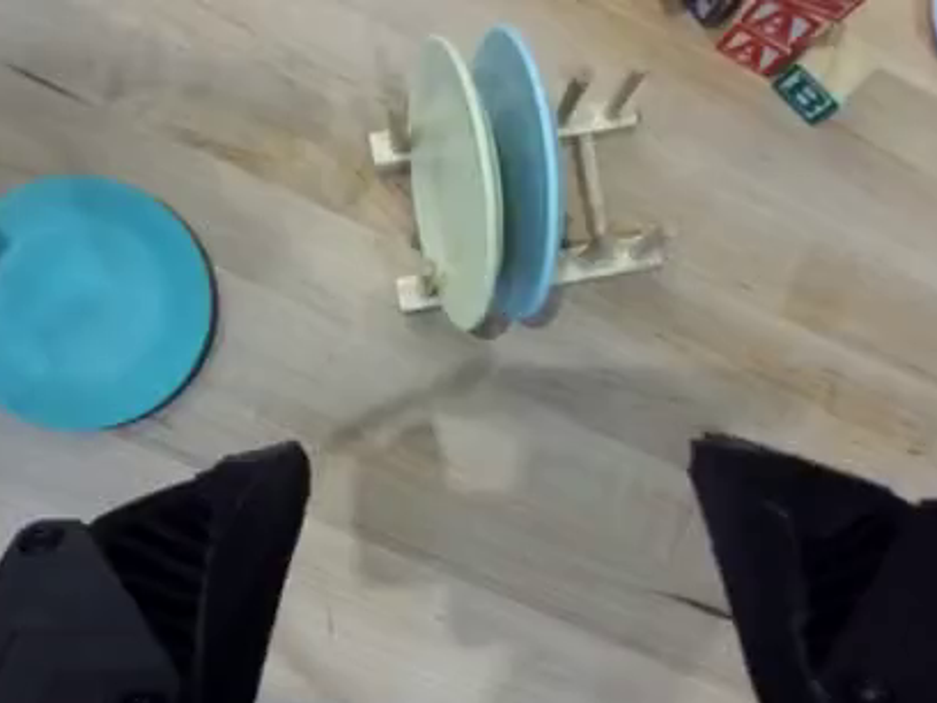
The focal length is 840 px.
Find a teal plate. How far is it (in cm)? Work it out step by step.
Pixel: (79, 320)
Edges: (80, 178), (80, 428)
Size in the image = 428 - 178 = 250 px
True size ≈ 11.4 cm
Depth = focal length · true size / size in the image = 840 · 11.4 / 250 = 38.3 cm
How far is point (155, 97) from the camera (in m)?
0.388
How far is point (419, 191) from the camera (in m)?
0.377
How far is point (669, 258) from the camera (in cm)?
41.5
